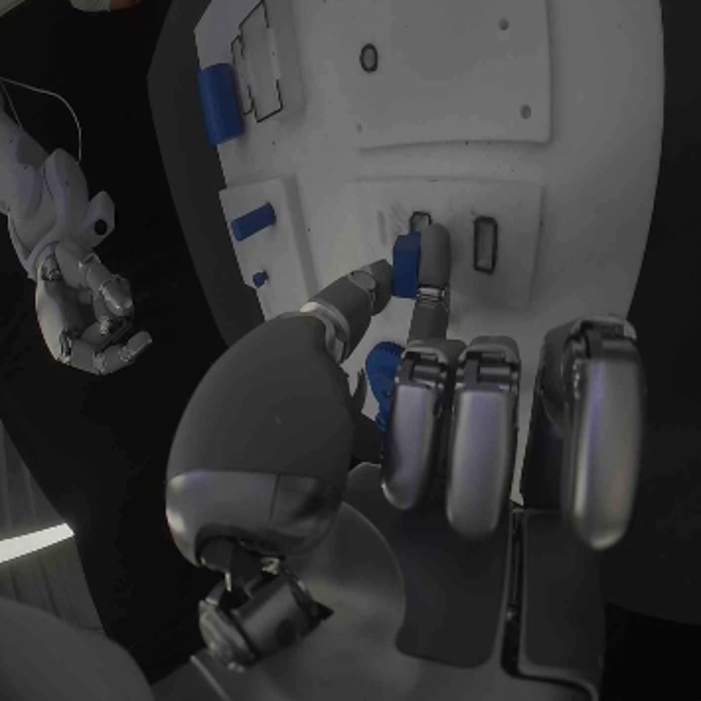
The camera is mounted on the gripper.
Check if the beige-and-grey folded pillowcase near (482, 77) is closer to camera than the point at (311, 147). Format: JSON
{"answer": null}

